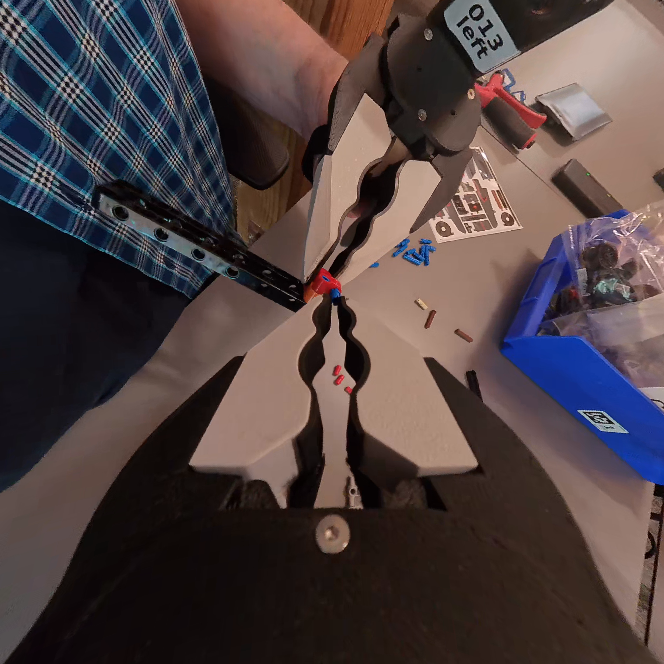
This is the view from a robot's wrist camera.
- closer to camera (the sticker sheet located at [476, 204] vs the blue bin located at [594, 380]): The blue bin
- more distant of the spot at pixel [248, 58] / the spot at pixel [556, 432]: The spot at pixel [556, 432]
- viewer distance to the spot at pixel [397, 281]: 0.354 m
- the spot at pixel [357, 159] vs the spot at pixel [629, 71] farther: The spot at pixel [629, 71]
